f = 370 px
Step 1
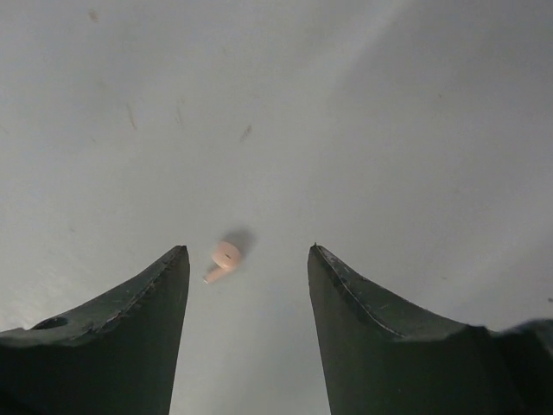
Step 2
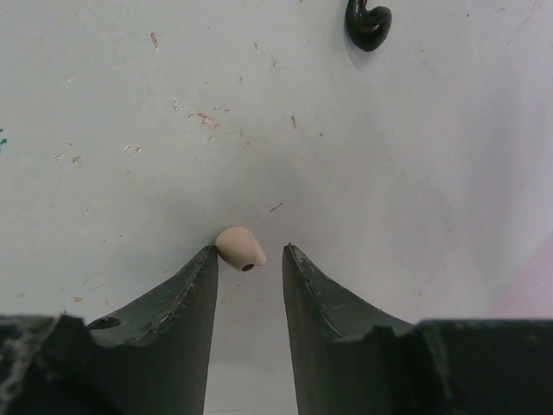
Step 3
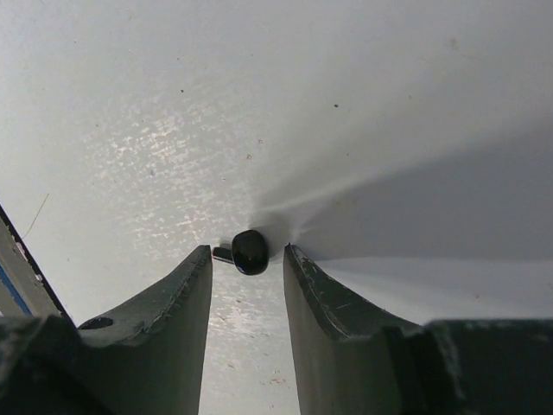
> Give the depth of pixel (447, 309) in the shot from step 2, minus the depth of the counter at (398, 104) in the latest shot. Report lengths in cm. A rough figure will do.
28
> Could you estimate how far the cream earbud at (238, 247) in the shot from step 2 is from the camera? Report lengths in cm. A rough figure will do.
14
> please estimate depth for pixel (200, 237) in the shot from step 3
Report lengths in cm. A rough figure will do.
17
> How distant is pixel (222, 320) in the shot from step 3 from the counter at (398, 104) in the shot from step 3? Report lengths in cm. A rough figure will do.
14
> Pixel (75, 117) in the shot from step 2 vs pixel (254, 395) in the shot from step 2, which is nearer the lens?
pixel (75, 117) in the shot from step 2
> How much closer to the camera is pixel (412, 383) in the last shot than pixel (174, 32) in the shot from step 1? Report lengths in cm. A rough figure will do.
16
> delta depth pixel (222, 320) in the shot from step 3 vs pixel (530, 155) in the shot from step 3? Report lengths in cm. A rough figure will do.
9
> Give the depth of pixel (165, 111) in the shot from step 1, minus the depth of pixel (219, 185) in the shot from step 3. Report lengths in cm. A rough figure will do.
6
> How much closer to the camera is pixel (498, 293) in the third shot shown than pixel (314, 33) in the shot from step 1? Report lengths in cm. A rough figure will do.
8
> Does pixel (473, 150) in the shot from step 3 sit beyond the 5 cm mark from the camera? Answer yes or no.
yes
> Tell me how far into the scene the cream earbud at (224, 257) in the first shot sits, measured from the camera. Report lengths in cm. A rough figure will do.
23
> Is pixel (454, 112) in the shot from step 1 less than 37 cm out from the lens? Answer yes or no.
yes
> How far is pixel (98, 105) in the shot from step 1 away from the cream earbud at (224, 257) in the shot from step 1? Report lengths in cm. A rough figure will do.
12
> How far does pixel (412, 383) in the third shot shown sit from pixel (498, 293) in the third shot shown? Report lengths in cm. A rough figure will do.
10
